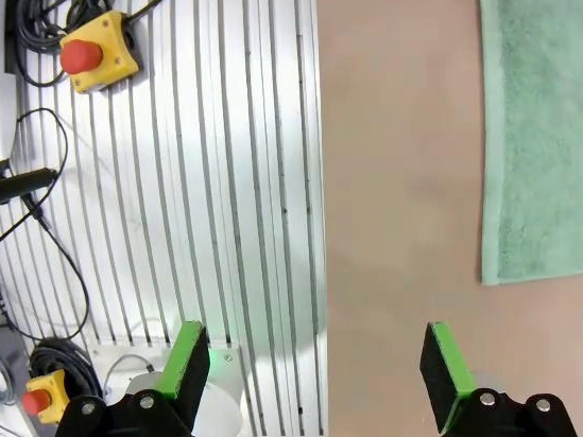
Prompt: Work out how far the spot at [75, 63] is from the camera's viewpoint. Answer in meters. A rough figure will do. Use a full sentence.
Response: The estimated depth of the spot at [75, 63] from the camera is 0.33 meters.

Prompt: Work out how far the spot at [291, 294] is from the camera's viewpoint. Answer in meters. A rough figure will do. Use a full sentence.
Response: The estimated depth of the spot at [291, 294] from the camera is 0.48 meters.

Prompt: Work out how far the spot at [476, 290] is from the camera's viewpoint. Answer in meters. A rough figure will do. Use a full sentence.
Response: The estimated depth of the spot at [476, 290] from the camera is 0.32 meters.

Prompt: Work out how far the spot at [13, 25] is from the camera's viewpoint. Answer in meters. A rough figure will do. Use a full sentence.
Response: The estimated depth of the spot at [13, 25] from the camera is 0.40 meters.

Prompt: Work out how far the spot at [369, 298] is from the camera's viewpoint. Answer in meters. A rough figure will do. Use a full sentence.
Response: The estimated depth of the spot at [369, 298] from the camera is 0.33 meters.

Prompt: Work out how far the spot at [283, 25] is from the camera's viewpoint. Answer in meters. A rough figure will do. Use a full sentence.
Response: The estimated depth of the spot at [283, 25] from the camera is 0.41 meters.

